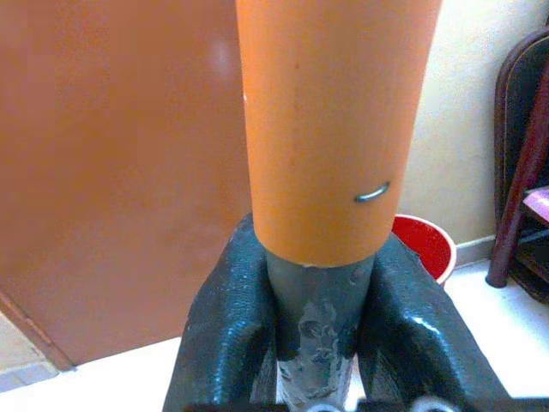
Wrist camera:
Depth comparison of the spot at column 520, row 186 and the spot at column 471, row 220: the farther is the spot at column 471, row 220.
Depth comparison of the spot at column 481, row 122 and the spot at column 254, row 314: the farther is the spot at column 481, row 122.
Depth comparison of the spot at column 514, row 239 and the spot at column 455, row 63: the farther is the spot at column 514, row 239.
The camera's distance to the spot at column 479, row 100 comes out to 79.2 centimetres.
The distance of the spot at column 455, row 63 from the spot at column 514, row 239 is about 46.5 centimetres.
